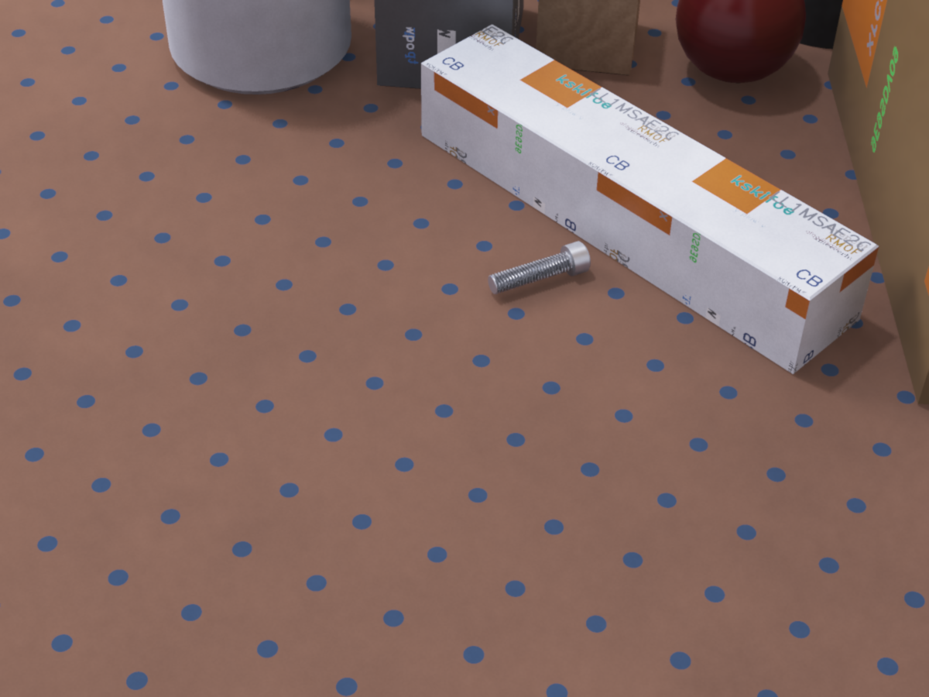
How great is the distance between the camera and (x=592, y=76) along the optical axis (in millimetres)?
709

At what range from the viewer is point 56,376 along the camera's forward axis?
1.876ft

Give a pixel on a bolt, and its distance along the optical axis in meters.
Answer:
[543,269], 0.604 meters

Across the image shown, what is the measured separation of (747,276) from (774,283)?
0.48 inches

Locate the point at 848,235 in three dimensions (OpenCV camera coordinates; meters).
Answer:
(0.141, -0.041, 0.573)

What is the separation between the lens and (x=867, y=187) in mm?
639

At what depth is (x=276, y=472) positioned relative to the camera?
1.773 ft

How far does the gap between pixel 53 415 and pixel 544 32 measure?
28.4 centimetres

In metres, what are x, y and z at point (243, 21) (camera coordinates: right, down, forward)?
(-0.094, -0.139, 0.663)

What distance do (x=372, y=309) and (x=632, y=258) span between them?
10.4 cm

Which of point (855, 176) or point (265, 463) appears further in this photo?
point (855, 176)

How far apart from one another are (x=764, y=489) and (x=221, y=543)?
0.18 m

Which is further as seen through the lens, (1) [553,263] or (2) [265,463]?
(1) [553,263]

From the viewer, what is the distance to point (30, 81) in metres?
0.70

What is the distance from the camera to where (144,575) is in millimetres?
509

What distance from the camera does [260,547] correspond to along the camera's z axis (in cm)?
51.7

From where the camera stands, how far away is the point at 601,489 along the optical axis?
53.7 centimetres

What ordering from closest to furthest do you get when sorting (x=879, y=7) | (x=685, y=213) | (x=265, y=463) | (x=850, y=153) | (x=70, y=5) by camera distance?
(x=265, y=463) → (x=685, y=213) → (x=879, y=7) → (x=850, y=153) → (x=70, y=5)
